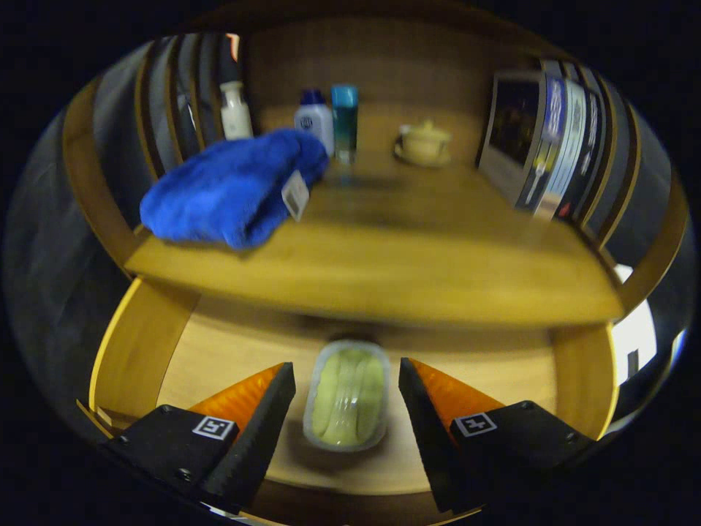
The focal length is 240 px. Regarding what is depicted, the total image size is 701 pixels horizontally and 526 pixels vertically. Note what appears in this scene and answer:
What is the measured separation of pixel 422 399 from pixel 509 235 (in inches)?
8.34

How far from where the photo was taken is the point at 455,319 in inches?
5.72

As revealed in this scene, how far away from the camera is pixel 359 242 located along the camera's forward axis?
20.3 centimetres

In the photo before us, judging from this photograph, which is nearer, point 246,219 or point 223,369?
point 246,219

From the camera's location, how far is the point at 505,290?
0.525ft

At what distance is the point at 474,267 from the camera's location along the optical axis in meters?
0.179

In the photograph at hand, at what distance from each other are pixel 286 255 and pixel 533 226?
0.933 ft

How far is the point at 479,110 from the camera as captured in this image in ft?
0.980

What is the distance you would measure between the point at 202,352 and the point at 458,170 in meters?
0.504

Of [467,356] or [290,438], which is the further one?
[467,356]

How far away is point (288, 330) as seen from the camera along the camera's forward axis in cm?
27.2

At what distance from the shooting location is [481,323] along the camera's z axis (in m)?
0.144

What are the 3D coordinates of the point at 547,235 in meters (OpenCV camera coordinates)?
(0.241, -0.042, 0.218)

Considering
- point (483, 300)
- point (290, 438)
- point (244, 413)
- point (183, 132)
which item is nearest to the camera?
point (244, 413)

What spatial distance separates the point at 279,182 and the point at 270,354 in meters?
0.212

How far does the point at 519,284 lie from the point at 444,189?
181 mm

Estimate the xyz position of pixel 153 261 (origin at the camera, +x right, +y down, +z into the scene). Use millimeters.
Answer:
(-204, -5, 187)

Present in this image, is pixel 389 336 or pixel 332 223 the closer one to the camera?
pixel 332 223

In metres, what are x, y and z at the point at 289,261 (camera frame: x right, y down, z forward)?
(-0.049, -0.002, 0.187)

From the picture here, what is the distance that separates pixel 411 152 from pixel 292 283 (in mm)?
300

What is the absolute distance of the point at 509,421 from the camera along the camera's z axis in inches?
2.04

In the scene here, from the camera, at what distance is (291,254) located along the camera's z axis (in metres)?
0.193

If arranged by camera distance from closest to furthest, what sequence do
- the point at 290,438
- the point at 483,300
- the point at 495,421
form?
the point at 495,421 < the point at 483,300 < the point at 290,438
